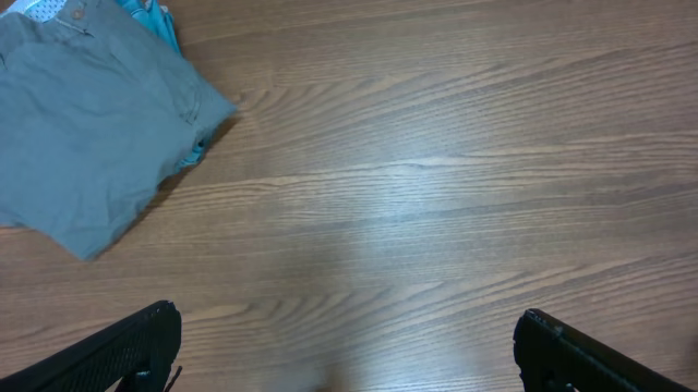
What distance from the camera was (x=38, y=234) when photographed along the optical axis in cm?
47.6

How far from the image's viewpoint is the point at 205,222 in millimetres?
473

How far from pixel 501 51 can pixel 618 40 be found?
0.165 metres

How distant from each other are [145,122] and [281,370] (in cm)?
34.5

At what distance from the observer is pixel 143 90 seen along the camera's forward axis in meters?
0.402

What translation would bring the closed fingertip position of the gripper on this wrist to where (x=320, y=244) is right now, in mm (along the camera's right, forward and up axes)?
(-39, 371, -29)

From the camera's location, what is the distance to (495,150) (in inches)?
18.68

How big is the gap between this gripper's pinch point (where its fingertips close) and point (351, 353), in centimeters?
39.3

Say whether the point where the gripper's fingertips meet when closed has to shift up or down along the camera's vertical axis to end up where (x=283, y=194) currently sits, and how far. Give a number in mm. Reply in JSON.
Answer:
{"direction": "up", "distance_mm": 37}

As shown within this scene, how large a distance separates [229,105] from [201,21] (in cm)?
16.6

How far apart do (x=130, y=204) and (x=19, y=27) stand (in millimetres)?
225

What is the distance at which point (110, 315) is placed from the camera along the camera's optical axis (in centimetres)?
46.3

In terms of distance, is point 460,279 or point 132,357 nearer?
point 132,357

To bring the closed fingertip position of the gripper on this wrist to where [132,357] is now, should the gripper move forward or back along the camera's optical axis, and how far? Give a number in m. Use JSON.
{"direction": "back", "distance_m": 0.020}

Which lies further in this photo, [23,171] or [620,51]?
[620,51]

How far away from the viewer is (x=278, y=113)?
486 millimetres

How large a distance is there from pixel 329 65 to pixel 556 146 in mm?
327

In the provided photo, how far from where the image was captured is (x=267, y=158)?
48.0cm

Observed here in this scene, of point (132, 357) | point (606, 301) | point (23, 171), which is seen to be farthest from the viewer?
point (606, 301)

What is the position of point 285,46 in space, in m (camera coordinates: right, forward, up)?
(-0.092, 0.497, 0.212)

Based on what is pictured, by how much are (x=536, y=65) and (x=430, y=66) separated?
146 mm

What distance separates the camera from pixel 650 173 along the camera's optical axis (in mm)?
466

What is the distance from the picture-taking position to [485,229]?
464mm

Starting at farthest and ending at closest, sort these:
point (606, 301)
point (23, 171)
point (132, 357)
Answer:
1. point (606, 301)
2. point (23, 171)
3. point (132, 357)

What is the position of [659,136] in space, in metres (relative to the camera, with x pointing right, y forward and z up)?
(0.416, 0.471, 0.081)

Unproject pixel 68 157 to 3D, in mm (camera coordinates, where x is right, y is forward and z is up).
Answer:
(-317, 394, 45)
